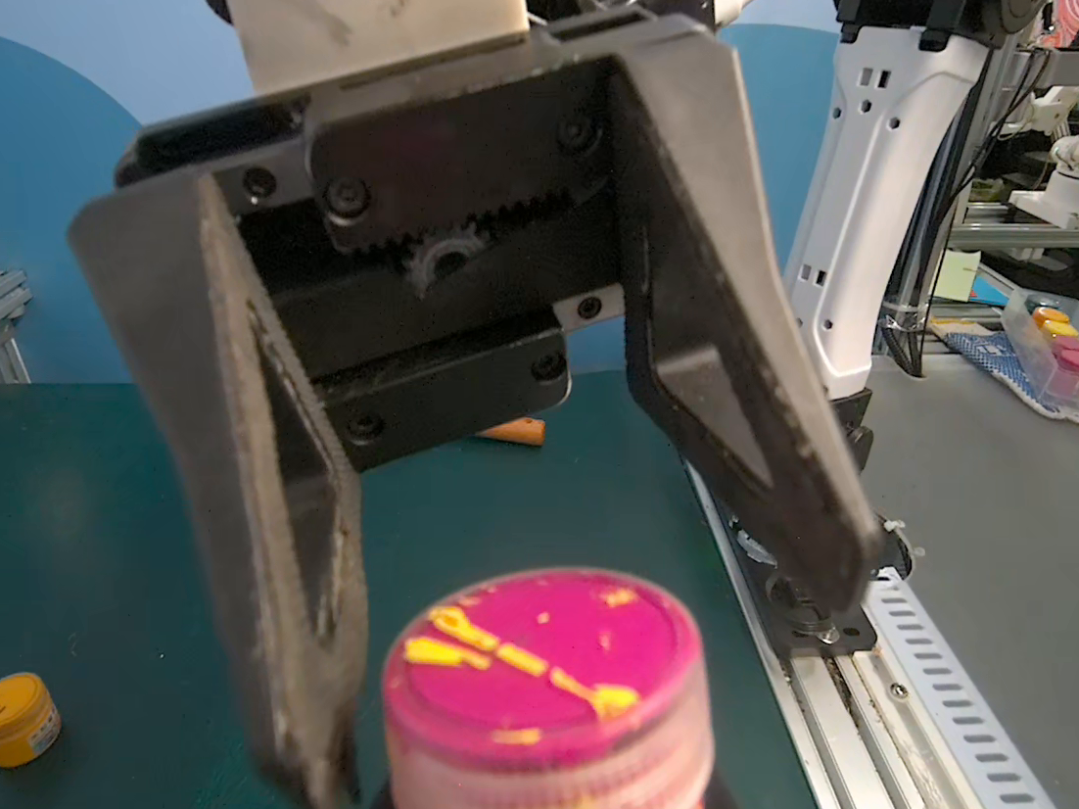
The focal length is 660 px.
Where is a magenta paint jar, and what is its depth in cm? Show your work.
Location: (547, 675)
Edges: (387, 733), (711, 733)
Size in pixels = 711 - 387 = 324 px
Actual size ~ 3.3 cm
Depth = focal length * actual size / size in pixels = 660 * 3.3 / 324 = 6.7 cm
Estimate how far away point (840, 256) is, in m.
0.392
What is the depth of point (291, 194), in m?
0.110
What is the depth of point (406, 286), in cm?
12.4
